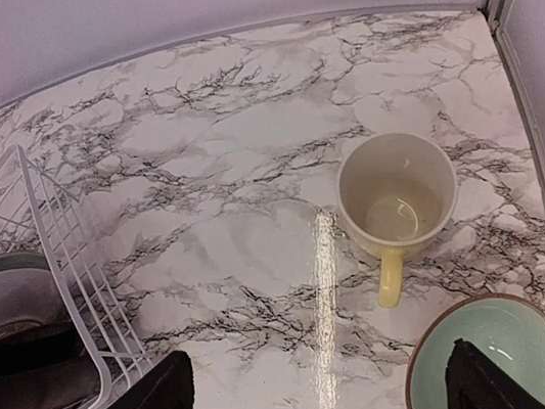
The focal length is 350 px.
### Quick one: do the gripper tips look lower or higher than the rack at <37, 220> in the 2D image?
In the 2D image, the gripper tips appear lower than the rack at <37, 220>.

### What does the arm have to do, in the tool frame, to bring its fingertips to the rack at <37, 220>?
Using the gripper's own axes, the move from the fingertips to the rack at <37, 220> is 0.252 metres to the left, 0.045 metres down and 0.157 metres forward.

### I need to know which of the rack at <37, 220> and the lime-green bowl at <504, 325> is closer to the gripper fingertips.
It would be the lime-green bowl.

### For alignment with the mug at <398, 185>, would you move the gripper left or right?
It's right for the mug at <398, 185>.

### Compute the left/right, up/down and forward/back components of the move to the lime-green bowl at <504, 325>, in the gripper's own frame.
Move 0.137 metres to the right, 0.092 metres down and 0.090 metres forward.

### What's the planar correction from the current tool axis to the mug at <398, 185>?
The alignment correction needed for the mug at <398, 185> in the gripper's own frame is 0.071 metres to the right and 0.033 metres down.

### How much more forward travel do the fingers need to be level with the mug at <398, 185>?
0.201 metres ahead.

